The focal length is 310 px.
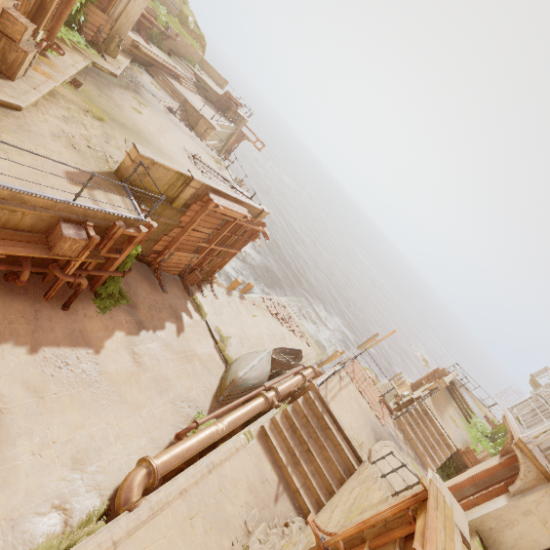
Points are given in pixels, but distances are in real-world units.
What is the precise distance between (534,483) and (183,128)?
2263cm

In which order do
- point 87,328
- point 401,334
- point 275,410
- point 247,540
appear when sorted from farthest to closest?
point 401,334, point 275,410, point 87,328, point 247,540

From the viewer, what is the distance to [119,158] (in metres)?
11.0

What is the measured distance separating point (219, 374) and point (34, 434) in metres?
7.13

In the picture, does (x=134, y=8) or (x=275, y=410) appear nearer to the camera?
(x=275, y=410)

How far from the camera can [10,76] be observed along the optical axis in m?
8.88

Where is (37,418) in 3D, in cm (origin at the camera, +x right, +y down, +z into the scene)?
(-532, 321, 734)

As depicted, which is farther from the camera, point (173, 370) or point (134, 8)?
point (134, 8)

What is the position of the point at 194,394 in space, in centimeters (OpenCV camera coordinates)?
(-293, 437, 1176)

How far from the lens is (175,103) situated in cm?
2234

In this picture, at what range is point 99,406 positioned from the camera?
28.6ft

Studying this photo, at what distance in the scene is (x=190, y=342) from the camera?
13.3 m

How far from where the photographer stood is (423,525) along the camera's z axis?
5.20 metres

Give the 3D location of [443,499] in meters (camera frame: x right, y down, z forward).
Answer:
(3.16, 4.20, 5.90)

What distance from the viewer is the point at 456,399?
2326cm

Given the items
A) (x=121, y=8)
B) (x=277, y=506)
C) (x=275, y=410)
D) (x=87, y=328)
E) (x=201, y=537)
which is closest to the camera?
(x=201, y=537)

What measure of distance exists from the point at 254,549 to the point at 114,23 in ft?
76.1

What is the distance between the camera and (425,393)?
59.9 feet

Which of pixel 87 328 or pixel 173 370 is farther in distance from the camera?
pixel 173 370

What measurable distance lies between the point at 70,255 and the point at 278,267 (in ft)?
106

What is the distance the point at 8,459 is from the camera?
6.51 m

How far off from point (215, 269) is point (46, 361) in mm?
10322

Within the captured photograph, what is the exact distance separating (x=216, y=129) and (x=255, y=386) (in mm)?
19432
